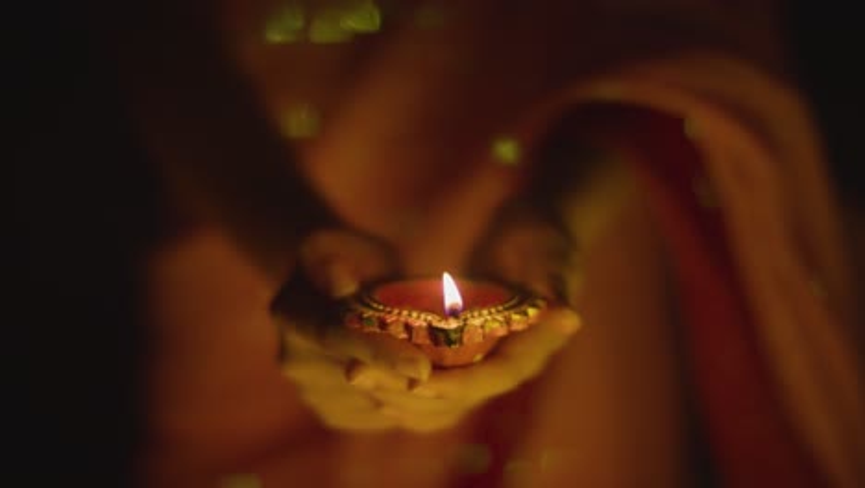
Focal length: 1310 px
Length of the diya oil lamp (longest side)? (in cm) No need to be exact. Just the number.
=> 8
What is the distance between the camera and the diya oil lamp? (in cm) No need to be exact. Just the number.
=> 54
